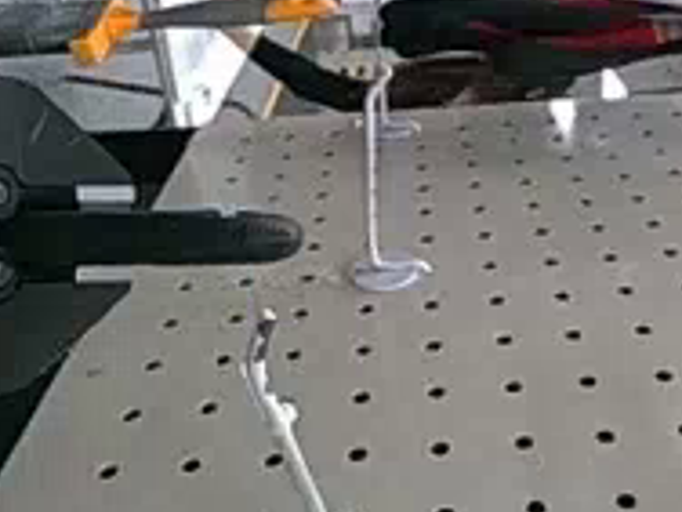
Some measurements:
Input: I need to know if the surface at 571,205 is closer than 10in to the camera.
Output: no
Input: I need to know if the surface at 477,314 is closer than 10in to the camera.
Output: no
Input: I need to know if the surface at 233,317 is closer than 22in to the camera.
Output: yes
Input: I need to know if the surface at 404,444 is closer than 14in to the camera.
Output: yes
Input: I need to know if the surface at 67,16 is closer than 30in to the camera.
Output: yes
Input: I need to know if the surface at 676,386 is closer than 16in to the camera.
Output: yes
